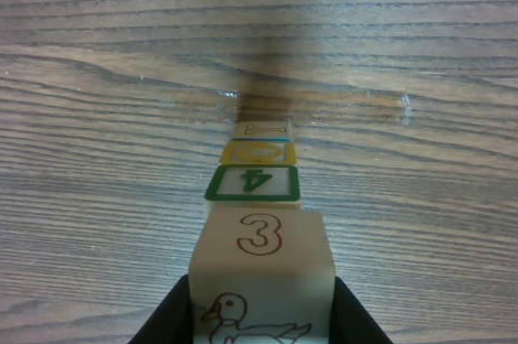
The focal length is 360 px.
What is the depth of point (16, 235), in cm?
21.9
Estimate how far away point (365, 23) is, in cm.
17.2
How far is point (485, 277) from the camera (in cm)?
22.0
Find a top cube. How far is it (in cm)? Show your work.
Pixel: (249, 130)
Endpoints: (233, 131), (291, 131)
Span in pixels = 291 - 233 = 58 px
Physical span ≈ 2.8 cm
Depth = focal length * physical span / span in pixels = 360 * 2.8 / 58 = 17.4 cm
